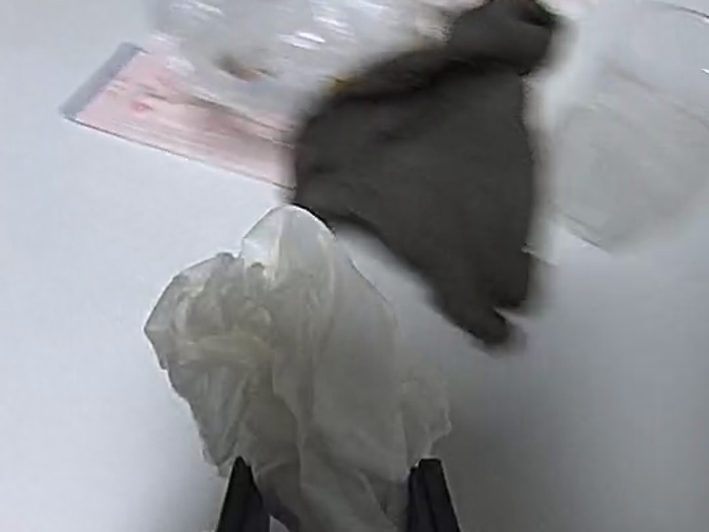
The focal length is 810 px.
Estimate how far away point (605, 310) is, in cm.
25.6
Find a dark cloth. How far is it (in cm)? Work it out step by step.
Pixel: (419, 152)
Endpoints: (295, 149), (535, 173)
Apparent size = √((535 - 295)² + (173 - 149)²) = 241 px
Real size ≈ 7.6 cm
Depth = focal length × real size / apparent size = 810 × 7.6 / 241 = 25.5 cm
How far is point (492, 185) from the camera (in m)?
0.240
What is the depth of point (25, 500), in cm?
21.4
